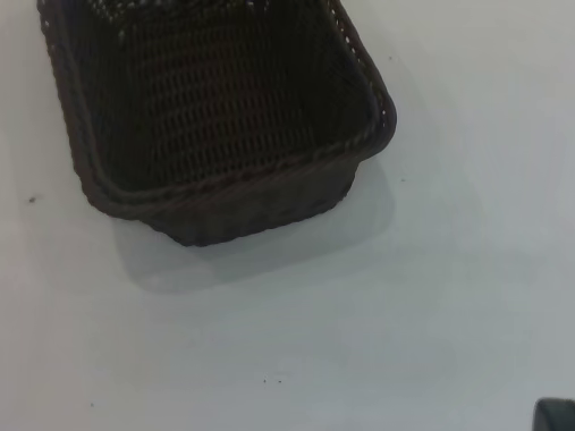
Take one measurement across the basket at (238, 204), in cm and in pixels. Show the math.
Physical span ≈ 20.3 cm
Edge pixels: (65, 123), (396, 123)
Apparent span = 396 - 65 = 331 px
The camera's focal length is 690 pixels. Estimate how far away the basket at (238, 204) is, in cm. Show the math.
Distance = focal length * physical span / apparent span = 690 * 20.3 / 331 = 42.3 cm
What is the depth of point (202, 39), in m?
0.608
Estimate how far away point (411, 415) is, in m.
0.449
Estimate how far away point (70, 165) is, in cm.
54.0
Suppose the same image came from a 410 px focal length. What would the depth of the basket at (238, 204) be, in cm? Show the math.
Distance = focal length * physical span / apparent span = 410 * 20.3 / 331 = 25.1 cm
